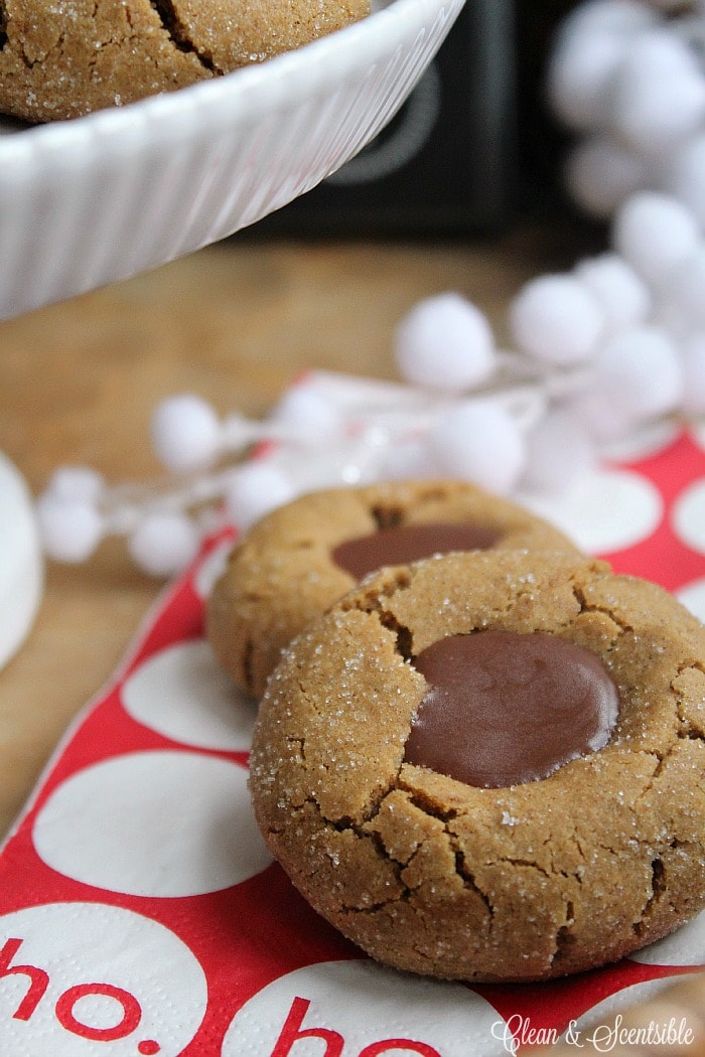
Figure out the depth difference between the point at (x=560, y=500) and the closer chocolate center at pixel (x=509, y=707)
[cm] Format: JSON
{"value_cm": 10.5}
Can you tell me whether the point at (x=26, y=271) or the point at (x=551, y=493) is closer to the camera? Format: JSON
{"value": "point at (x=26, y=271)"}
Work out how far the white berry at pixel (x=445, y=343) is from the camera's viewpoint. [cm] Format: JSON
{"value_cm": 32.9}
